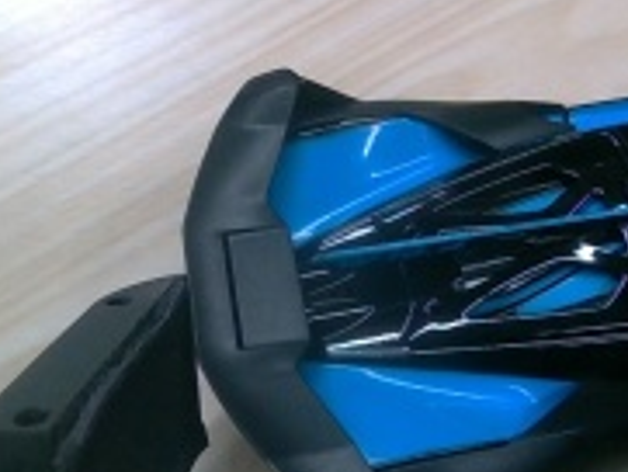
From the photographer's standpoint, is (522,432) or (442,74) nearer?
(522,432)

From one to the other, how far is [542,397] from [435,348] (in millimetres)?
13

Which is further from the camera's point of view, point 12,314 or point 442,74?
point 442,74

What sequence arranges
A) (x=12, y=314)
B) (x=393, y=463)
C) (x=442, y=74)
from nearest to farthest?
(x=393, y=463) → (x=12, y=314) → (x=442, y=74)

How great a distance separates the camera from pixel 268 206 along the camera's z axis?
94 mm

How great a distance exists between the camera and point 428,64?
167mm

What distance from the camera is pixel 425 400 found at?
0.271 feet

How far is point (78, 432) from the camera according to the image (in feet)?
0.221

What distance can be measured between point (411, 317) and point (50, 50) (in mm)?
114

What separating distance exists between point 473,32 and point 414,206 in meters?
0.095

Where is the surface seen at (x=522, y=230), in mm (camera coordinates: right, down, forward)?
(26, -1, 90)

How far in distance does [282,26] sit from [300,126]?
0.078 m

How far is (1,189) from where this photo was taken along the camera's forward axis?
0.146 metres

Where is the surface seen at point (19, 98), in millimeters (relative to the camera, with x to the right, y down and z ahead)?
(-58, -27, 158)

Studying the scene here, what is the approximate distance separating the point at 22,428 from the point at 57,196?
3.41 inches

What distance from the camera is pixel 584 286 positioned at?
8.7cm

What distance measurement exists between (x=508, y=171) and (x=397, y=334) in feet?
0.086

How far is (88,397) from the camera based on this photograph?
0.071 metres

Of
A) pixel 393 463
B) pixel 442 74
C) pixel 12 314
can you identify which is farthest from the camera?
pixel 442 74

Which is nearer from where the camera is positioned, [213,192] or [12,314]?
[213,192]

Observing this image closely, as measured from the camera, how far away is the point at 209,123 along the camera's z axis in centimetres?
15.6

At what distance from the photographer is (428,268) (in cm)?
8.9

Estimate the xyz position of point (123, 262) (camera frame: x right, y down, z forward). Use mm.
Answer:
(-33, 5, 137)
